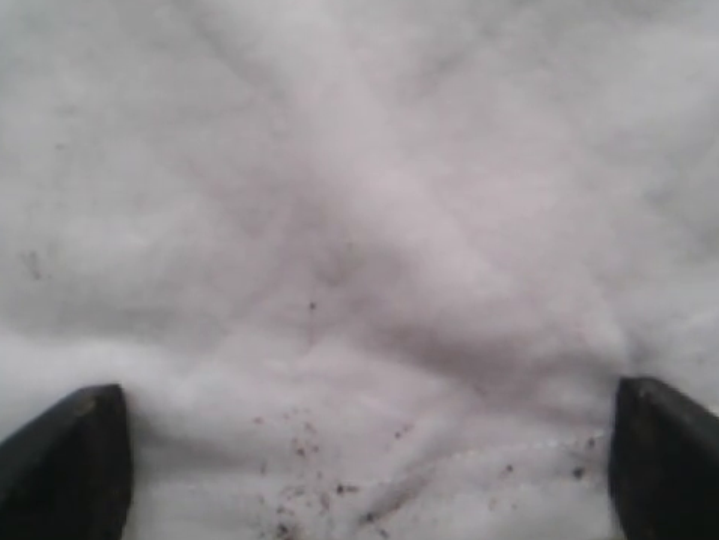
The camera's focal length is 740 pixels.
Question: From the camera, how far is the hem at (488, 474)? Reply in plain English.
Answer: Somewhere near 12.1 centimeters.

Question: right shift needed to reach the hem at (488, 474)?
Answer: Yes.

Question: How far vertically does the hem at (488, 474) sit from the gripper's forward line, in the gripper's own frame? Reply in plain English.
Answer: 0.7 centimeters down in the wrist view.

